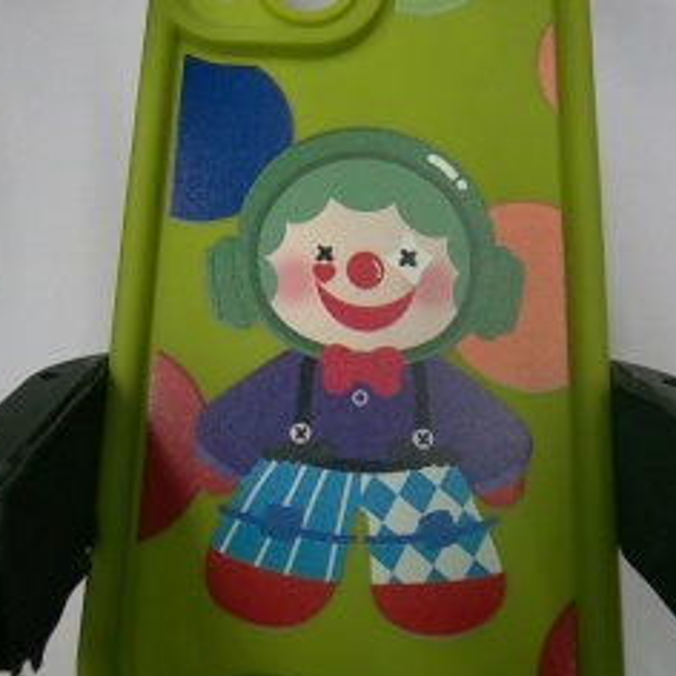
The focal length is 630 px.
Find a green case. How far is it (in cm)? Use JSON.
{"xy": [359, 494], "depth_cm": 7.8}
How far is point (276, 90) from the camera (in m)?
0.090
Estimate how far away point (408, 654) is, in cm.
7.5
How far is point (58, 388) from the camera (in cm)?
7.7
